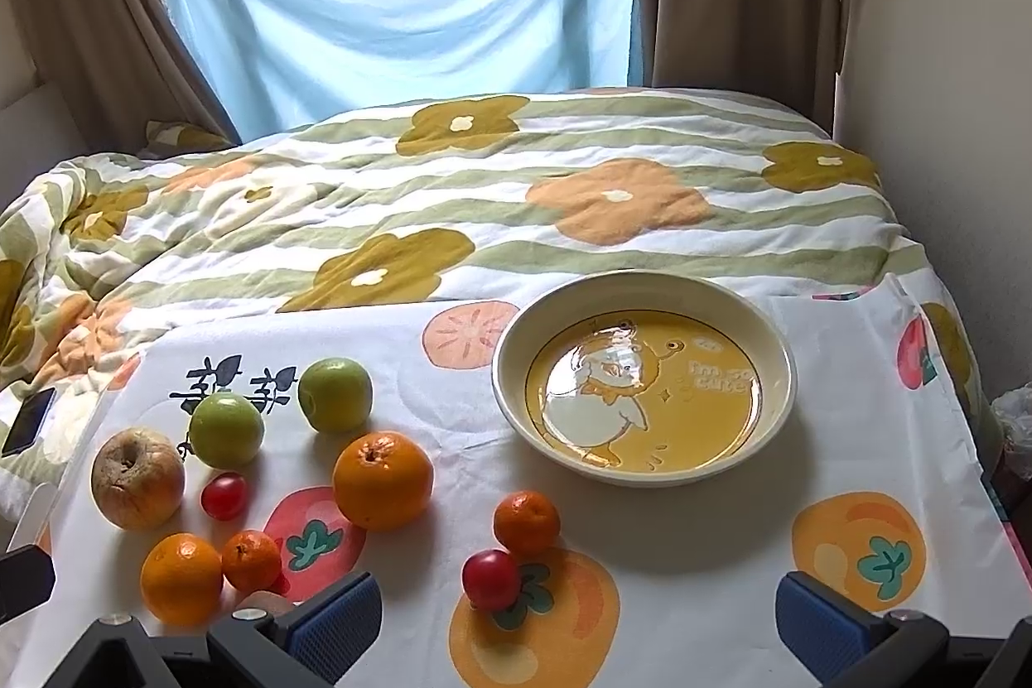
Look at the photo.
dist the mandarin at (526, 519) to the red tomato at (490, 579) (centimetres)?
3.9
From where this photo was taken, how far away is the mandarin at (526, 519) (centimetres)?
33.1
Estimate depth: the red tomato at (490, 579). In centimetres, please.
31.4
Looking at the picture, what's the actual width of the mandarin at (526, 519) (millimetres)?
37
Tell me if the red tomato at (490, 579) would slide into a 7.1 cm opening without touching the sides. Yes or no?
Yes.
